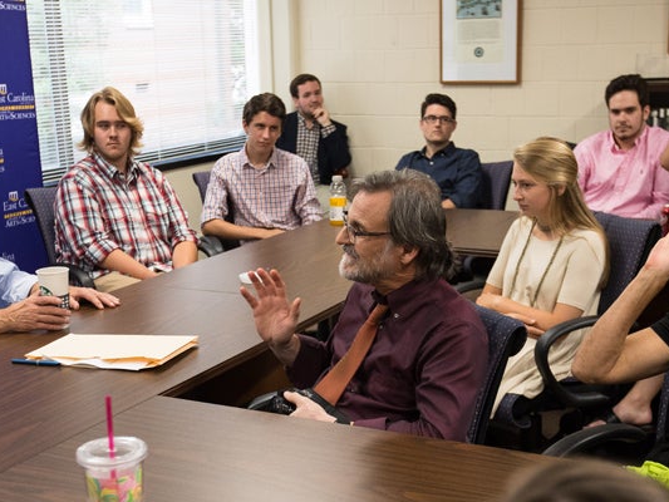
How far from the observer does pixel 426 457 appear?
5.94 ft

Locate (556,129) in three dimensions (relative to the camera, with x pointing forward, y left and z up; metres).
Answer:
(6.36, -1.48, 0.81)

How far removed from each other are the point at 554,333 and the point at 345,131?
4.22 meters

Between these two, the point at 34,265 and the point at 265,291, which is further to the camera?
the point at 34,265

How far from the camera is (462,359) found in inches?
85.7

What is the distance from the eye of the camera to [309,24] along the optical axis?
23.2ft

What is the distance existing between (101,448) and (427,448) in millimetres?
628

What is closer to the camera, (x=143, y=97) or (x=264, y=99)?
(x=264, y=99)

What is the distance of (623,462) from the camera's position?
2371 mm

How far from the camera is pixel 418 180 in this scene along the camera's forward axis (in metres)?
2.39

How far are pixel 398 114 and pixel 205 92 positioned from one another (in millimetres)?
1407

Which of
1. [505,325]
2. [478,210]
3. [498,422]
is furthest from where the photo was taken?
[478,210]

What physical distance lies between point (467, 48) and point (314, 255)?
10.6ft

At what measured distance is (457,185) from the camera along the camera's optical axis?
17.9 feet

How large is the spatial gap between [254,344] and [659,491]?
1.99 metres

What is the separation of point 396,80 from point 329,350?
4495 mm

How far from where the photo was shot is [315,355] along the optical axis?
8.50 ft

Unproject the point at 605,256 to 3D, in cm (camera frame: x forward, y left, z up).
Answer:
(318, -91, -2)

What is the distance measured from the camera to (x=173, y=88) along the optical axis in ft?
20.3

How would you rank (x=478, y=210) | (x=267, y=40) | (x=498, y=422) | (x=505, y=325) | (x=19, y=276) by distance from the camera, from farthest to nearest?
(x=267, y=40), (x=478, y=210), (x=19, y=276), (x=498, y=422), (x=505, y=325)

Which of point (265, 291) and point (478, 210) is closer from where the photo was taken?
point (265, 291)

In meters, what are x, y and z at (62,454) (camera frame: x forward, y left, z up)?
(1.86, 0.53, -0.40)

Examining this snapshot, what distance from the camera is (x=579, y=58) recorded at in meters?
6.20
